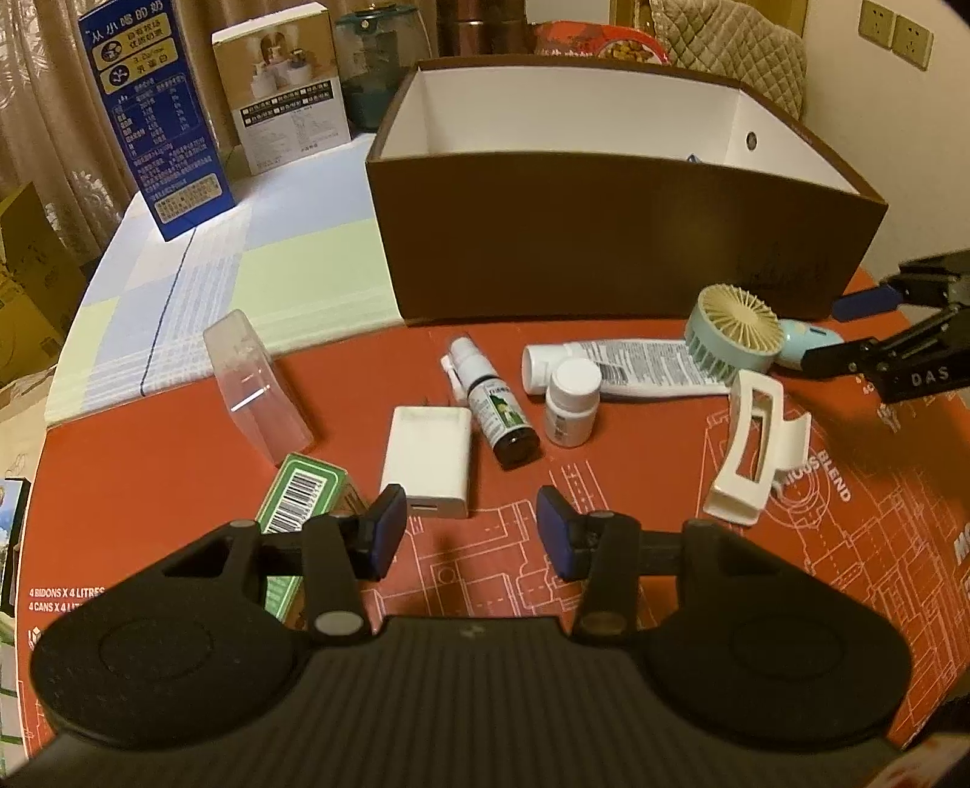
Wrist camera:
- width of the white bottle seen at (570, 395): 26 millimeters
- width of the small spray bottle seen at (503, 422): 23 millimeters
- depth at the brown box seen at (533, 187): 213 millimeters
